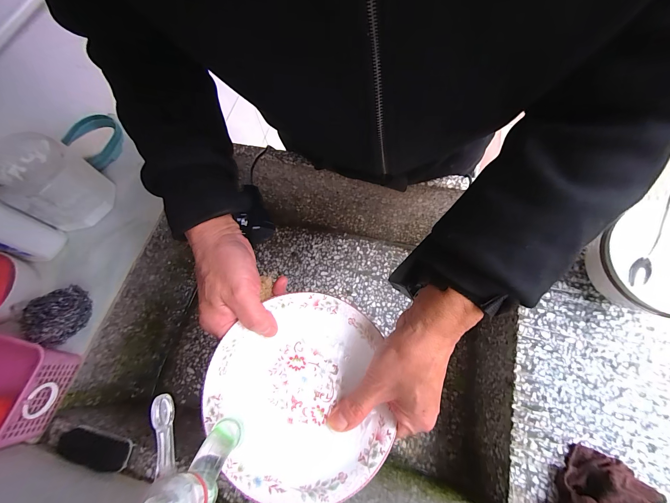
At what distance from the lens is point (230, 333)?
0.268 metres

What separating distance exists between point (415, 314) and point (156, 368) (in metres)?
0.540

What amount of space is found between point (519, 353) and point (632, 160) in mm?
316

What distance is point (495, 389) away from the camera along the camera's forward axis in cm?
44.4

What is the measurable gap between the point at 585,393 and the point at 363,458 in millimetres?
344

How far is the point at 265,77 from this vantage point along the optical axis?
0.339 metres

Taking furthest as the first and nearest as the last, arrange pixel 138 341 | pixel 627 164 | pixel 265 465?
pixel 138 341, pixel 265 465, pixel 627 164

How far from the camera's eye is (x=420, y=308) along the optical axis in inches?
9.81

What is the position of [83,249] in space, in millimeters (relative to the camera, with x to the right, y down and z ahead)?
(-379, -3, 431)

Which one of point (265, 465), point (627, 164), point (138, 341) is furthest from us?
point (138, 341)

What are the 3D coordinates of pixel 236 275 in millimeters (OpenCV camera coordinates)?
(-89, 22, 257)

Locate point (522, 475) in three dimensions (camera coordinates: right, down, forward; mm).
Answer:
(244, 291, 371)

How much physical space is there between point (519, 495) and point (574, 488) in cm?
6.3

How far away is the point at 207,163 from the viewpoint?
0.289 metres

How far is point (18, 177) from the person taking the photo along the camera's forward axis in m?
0.409

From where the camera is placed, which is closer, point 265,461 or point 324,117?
point 265,461

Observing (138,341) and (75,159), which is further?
(138,341)

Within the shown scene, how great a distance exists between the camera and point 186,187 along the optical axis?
27.6cm

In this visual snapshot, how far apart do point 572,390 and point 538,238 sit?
332 mm

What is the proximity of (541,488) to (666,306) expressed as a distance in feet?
0.891

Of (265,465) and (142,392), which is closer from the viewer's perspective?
(265,465)

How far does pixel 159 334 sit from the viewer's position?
546mm

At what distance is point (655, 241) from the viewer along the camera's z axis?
14.39 inches
